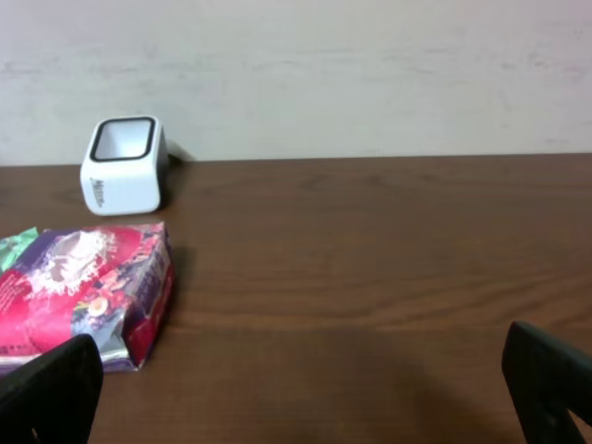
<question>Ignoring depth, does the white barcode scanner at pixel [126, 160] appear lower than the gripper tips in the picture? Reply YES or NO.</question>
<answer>NO</answer>
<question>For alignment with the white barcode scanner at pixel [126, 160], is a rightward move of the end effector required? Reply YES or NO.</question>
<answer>NO</answer>
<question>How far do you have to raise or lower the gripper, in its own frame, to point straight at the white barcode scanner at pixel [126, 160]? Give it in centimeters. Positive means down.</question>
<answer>5.8</answer>
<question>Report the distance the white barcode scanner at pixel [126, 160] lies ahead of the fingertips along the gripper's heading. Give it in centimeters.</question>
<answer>37.7</answer>
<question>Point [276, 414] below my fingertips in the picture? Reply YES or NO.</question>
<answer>YES</answer>
